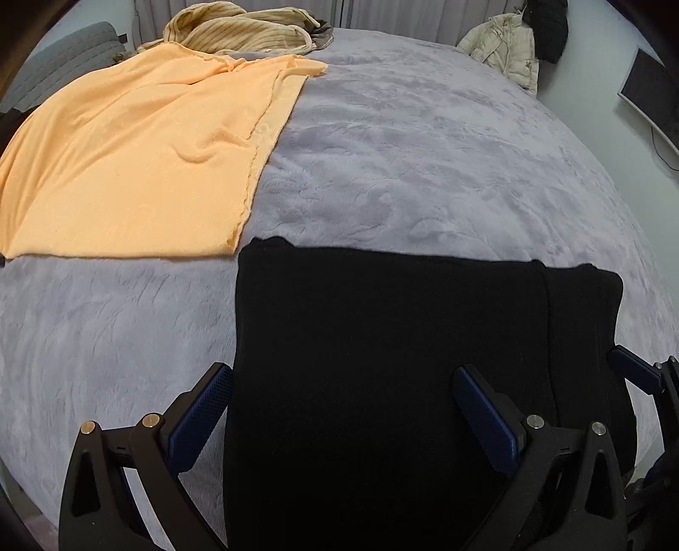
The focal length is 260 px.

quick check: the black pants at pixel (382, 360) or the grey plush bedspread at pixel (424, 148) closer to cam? the black pants
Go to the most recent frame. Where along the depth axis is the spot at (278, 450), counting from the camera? 9.0 centimetres
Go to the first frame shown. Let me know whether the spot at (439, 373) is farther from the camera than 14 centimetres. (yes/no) no
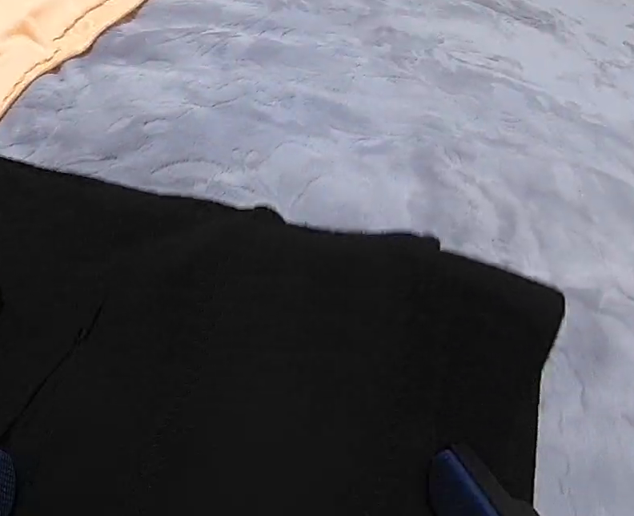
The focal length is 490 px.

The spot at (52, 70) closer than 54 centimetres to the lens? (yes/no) yes
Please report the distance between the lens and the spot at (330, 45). 34.0 centimetres
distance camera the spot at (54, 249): 14.1 centimetres
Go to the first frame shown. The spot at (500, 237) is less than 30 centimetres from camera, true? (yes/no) yes
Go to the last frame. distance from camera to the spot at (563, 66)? 39.9 centimetres
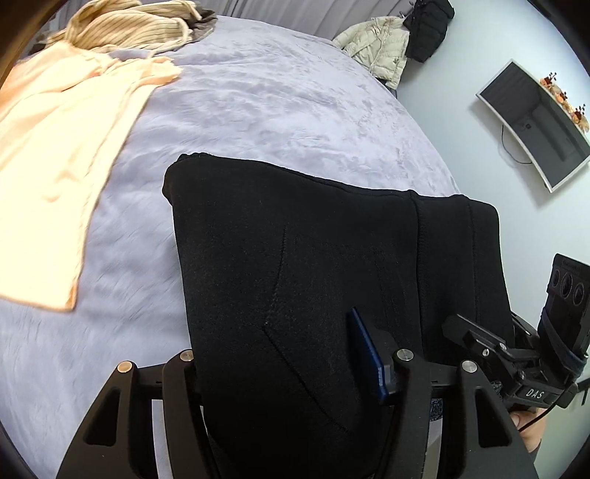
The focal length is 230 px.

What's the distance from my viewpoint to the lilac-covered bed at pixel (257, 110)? 32.0 centimetres
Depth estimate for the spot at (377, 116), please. 51.7 centimetres
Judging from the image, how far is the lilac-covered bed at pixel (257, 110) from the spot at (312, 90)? 19.1 centimetres
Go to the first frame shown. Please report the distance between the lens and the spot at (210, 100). 26.7 centimetres
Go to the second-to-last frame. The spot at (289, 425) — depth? 11.4 centimetres
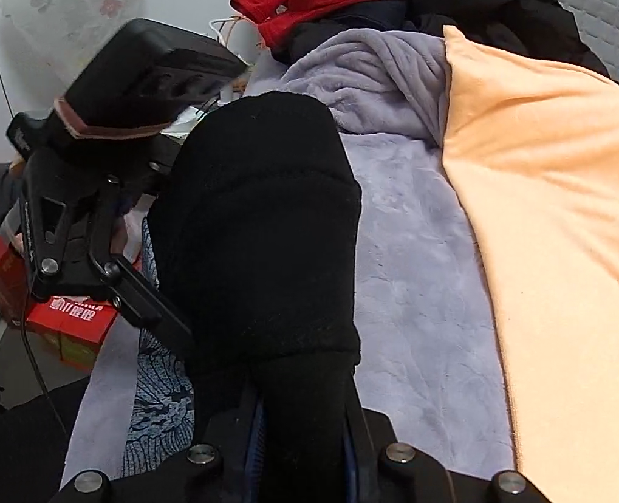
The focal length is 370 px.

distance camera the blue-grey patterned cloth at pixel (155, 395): 17.8 centimetres
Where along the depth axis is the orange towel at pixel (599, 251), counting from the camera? 31.8 centimetres
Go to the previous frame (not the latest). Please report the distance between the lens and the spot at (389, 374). 6.9 centimetres
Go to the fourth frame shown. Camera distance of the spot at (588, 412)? 20.1 centimetres
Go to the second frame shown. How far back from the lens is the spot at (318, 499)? 10.4 centimetres
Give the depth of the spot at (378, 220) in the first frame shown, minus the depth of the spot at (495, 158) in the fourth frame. -21.1 centimetres
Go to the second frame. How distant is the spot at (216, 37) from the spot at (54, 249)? 25.6 centimetres
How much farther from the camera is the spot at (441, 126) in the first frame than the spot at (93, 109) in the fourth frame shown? 15.3 centimetres
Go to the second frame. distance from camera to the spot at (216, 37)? 33.8 centimetres
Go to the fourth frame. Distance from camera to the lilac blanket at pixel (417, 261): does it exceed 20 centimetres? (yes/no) yes
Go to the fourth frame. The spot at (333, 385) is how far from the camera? 9.6 centimetres
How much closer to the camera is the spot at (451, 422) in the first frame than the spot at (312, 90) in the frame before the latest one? 32.2 centimetres
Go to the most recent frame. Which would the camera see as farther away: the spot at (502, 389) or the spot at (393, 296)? the spot at (393, 296)
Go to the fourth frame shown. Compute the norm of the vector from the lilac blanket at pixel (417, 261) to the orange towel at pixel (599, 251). 22.6 centimetres
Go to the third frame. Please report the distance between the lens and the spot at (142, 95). 23.2 centimetres
